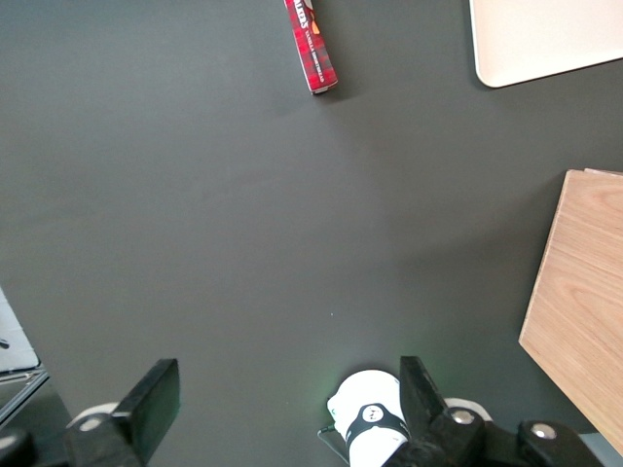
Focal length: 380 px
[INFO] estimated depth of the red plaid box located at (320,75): 52.3 centimetres.
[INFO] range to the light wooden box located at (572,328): 59.5 centimetres.
